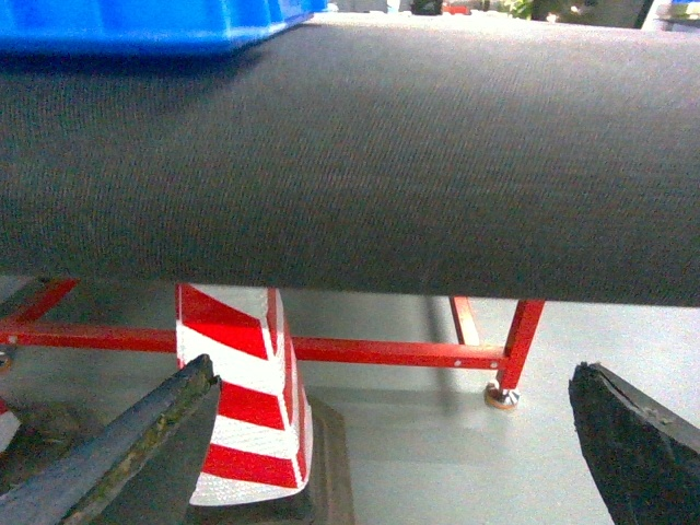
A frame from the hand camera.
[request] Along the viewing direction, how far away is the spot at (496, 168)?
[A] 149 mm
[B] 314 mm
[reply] [A] 149 mm
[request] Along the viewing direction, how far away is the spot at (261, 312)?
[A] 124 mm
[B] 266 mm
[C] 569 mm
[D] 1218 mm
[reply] [C] 569 mm
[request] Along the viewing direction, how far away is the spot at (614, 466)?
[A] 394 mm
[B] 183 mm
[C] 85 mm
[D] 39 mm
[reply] [C] 85 mm
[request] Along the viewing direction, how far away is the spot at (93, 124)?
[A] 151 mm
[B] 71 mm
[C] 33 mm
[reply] [A] 151 mm
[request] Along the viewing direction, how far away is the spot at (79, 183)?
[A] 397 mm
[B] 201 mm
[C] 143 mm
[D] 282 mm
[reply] [C] 143 mm
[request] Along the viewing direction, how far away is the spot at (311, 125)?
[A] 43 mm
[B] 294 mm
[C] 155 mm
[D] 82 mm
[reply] [C] 155 mm
